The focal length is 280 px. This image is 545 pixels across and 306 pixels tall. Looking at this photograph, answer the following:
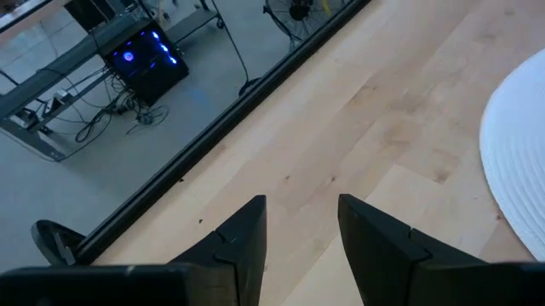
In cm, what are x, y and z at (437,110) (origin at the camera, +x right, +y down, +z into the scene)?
(17.3, -4.8, 29.2)

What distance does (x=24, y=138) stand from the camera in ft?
6.30

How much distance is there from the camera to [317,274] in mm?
231

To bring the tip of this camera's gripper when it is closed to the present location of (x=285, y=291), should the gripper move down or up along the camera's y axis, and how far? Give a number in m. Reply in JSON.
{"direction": "down", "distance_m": 0.095}

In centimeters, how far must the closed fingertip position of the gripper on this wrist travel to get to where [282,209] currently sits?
17.3

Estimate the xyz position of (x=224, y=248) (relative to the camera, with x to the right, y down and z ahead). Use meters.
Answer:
(-0.012, 0.022, 0.065)

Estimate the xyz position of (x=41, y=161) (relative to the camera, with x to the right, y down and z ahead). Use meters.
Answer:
(-1.878, 0.041, 2.194)

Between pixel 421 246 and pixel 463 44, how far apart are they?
375 mm

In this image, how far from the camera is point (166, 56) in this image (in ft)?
7.22

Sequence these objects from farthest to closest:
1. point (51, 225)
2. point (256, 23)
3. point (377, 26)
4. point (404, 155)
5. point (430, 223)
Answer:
point (256, 23), point (377, 26), point (51, 225), point (404, 155), point (430, 223)

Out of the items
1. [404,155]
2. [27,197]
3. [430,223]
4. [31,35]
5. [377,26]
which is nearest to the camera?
[430,223]

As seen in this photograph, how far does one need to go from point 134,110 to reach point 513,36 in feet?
7.70

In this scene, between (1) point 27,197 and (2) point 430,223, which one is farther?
(1) point 27,197

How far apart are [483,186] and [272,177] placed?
0.20 m

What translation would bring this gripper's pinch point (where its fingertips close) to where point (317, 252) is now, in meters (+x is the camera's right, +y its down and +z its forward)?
(0.027, 0.066, 0.133)

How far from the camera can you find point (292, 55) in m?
0.42

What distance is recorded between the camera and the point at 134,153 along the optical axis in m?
1.84

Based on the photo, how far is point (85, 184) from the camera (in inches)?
71.39

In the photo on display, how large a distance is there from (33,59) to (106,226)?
11.246 feet

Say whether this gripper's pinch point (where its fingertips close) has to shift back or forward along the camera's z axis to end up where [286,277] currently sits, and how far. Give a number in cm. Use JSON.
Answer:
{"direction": "forward", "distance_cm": 12.8}

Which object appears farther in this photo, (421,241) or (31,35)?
(31,35)

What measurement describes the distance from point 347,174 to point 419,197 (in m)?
0.07

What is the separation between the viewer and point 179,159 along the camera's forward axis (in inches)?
13.99

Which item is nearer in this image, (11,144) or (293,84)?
(293,84)

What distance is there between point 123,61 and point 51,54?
1.37 meters

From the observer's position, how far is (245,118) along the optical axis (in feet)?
1.26

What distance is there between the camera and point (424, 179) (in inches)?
9.90
